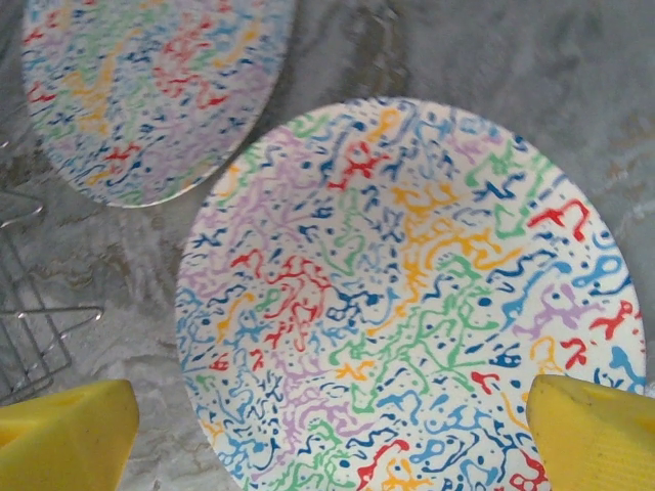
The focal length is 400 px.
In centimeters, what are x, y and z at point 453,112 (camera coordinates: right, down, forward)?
(6.0, -6.5, 19.2)

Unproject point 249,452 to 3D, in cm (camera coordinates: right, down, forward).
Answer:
(-5.1, 13.1, 25.2)

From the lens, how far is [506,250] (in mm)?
192

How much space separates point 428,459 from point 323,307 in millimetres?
98

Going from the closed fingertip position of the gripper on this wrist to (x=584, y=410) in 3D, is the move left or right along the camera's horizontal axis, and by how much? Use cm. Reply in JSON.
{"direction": "right", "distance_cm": 4.7}

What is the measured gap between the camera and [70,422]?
7.2 centimetres

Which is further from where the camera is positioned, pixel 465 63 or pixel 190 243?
pixel 190 243

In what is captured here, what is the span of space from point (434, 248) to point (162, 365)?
0.212m

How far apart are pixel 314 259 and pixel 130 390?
0.150m

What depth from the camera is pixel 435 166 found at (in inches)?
8.06

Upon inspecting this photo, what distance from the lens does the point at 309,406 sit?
0.787 feet

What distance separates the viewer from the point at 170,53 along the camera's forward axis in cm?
27.4

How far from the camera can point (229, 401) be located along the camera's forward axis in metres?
0.262

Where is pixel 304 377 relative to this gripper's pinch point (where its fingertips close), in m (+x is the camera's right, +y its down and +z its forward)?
(-0.016, 0.044, 0.147)

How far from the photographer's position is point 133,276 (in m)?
0.298

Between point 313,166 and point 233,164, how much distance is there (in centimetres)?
5.0

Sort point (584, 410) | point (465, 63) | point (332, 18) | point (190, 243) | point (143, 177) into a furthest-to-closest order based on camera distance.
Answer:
point (143, 177) → point (190, 243) → point (332, 18) → point (465, 63) → point (584, 410)

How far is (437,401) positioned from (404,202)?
10.6 centimetres

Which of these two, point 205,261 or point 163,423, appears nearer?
point 205,261

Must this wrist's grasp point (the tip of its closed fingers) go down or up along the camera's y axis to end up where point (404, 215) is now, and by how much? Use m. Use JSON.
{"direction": "up", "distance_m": 0.052}

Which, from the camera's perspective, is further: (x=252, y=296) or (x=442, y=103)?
(x=252, y=296)

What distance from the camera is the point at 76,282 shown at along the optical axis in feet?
1.066

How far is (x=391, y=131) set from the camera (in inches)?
8.27

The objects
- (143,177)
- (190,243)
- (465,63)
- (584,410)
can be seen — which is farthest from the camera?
(143,177)

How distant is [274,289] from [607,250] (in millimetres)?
172

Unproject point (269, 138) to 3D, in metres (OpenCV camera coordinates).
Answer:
(-0.035, -0.063, 0.234)

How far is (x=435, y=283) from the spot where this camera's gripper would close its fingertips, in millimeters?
126
